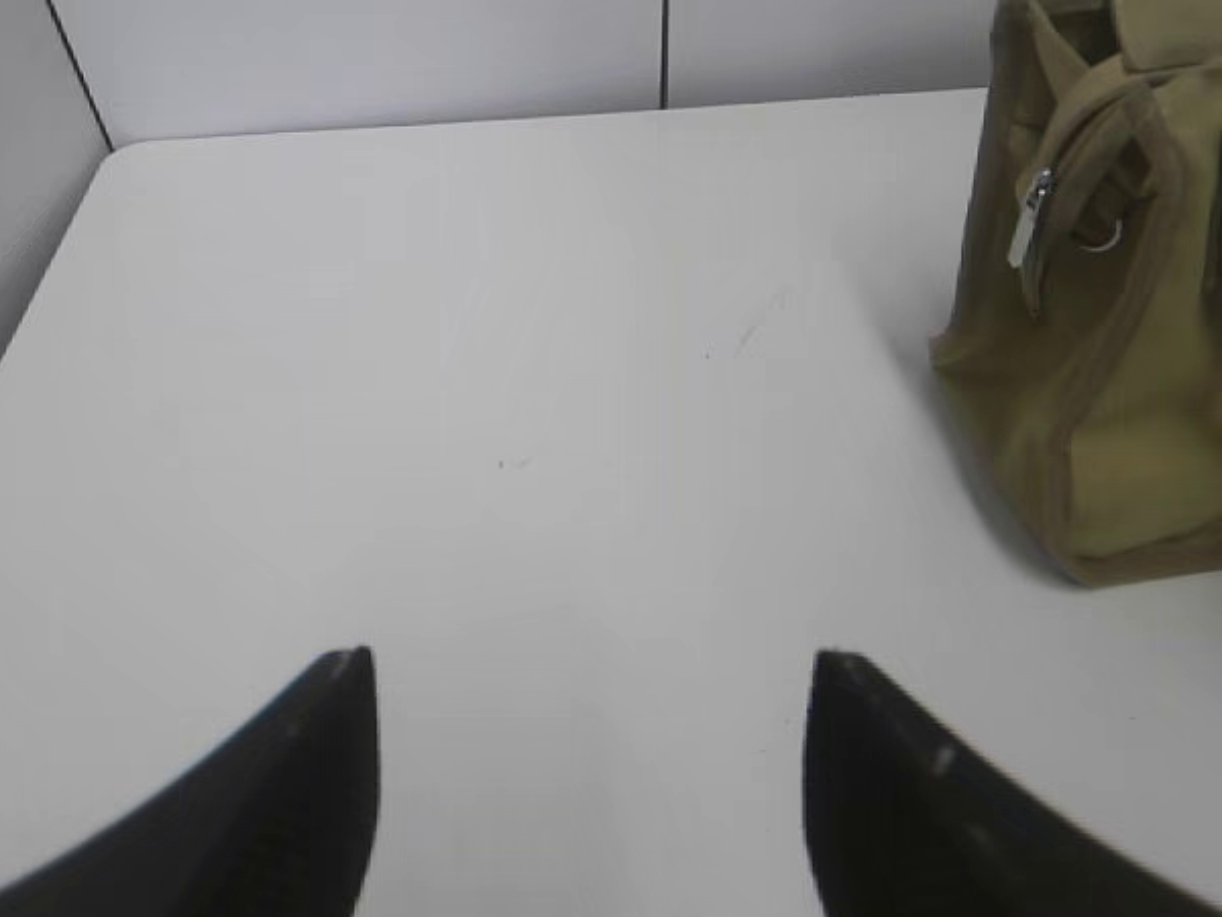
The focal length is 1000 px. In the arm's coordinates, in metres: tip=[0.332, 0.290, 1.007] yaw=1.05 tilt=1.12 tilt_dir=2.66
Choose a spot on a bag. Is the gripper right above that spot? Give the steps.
Bag: pixel (1111, 367)
Spot straight below the gripper: below the picture
Offset right in the picture ≈ 0.180 m
Offset up in the picture ≈ 0.216 m
Picture right, in the arm's axes = (cos(yaw), sin(yaw)) = (cos(1.05), sin(1.05)) = (0.498, 0.867)
Picture up, in the arm's axes = (-sin(yaw), cos(yaw)) = (-0.867, 0.498)
Move = offset right × picture right + offset up × picture up = 0.180 × (0.498, 0.867) + 0.216 × (-0.867, 0.498) = (-0.098, 0.264) m
Goal = tip + move = (0.332, 0.290) + (-0.098, 0.264) = (0.234, 0.554) m
Length of the move = √((-0.098)² + 0.264²) = 0.282 m
Lined up (within 0.02 m)? 0.282 ≥ 0.02, so no
